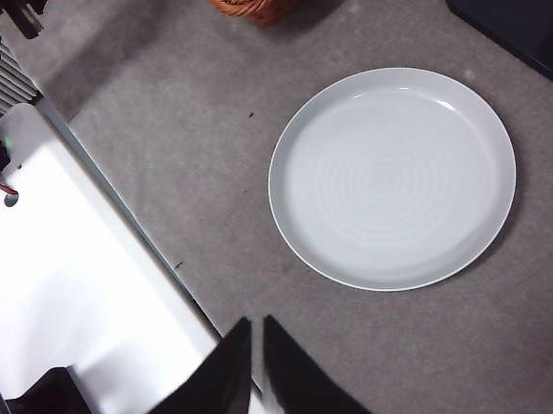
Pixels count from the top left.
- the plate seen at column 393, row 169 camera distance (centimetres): 35.2
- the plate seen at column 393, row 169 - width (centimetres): 18.6
